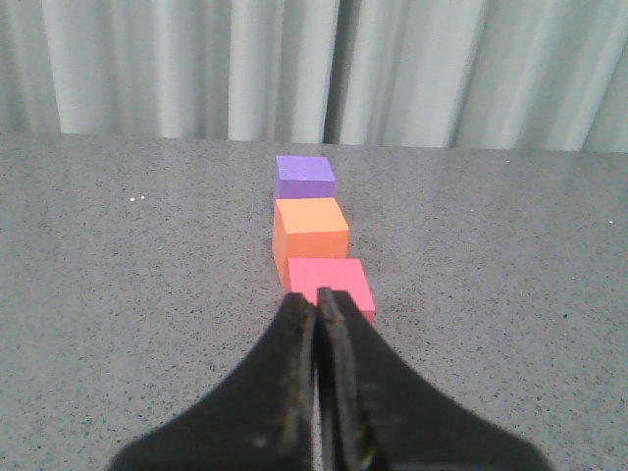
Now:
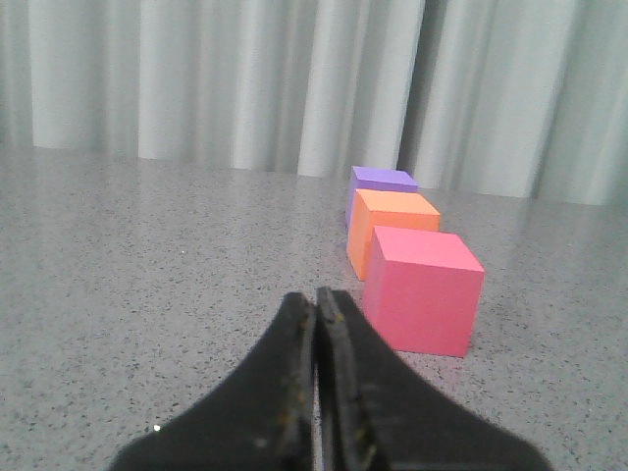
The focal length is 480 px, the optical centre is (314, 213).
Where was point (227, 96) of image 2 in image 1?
[145, 64]
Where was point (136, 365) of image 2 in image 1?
[89, 421]
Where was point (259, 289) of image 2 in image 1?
[192, 313]
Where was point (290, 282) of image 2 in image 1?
[220, 298]
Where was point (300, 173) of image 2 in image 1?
[231, 138]
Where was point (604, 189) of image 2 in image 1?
[516, 132]
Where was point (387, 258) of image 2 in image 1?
hidden
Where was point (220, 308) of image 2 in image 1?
[157, 343]
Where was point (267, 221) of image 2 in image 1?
[198, 216]
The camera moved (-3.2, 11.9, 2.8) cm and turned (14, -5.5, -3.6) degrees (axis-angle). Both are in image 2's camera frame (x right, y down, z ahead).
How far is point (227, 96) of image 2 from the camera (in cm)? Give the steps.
Same point in image 1: (145, 64)
Lens distortion: small
Without the rotation = (145, 64) rotated by (-14, 5.5, 3.6) degrees = (207, 180)
Shift in y = 180 - 96 = 84 px
Pixels from centre = 180 - 213 = -33 px
Depth = (focal length · move down - pixels from centre · move ahead) / shift = (480 · 11.9 - (-33) · 2.8) / 84 = (5712 - (-92.4)) / 84 = 5804.4 / 84 = 69.1 cm
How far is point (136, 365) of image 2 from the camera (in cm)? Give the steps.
Same point in image 1: (89, 421)
Lens distortion: small
Without the rotation = (89, 421) rotated by (-14, 5.5, 3.6) degrees = (98, 551)
Shift in y = 551 - 365 = 186 px
Pixels from centre = 551 - 213 = 338 px
Depth = (focal length · move down - pixels from centre · move ahead) / shift = (480 · 11.9 - 338 · 2.8) / 186 = (5712 - 946.4) / 186 = 4765.6 / 186 = 25.6 cm
